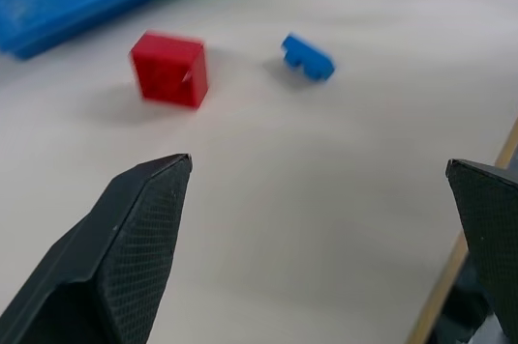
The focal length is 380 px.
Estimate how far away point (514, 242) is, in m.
0.072
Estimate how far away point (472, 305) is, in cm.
12.8
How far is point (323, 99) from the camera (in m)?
0.201
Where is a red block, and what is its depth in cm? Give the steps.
Pixel: (169, 64)
Edges: (133, 63), (207, 75)
Span in pixels = √((207 − 133)² + (75 − 63)²) = 75 px
Real span ≈ 3.5 cm
Depth = focal length × real span ÷ span in pixels = 380 × 3.5 ÷ 75 = 17.7 cm
